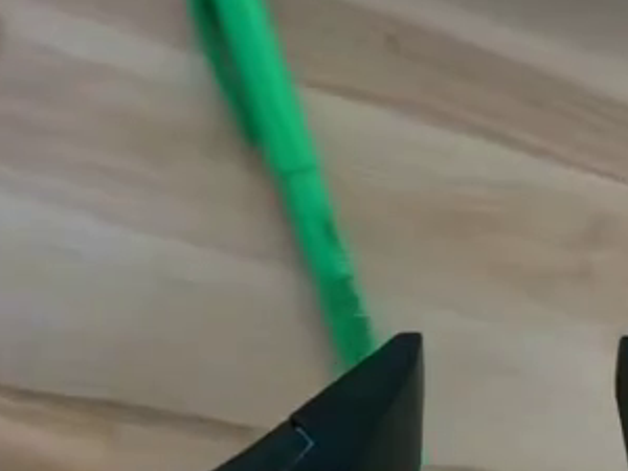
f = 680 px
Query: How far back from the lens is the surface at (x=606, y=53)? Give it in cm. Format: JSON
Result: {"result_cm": 18.3}
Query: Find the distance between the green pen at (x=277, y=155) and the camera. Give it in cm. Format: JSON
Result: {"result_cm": 17.8}
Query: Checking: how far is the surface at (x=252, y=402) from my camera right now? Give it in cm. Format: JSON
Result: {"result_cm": 17.9}
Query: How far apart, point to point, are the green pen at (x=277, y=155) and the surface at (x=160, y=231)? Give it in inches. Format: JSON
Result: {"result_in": 1.4}
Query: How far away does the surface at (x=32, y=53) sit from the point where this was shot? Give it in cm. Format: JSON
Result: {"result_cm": 18.7}
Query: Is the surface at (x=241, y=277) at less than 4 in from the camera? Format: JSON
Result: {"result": false}
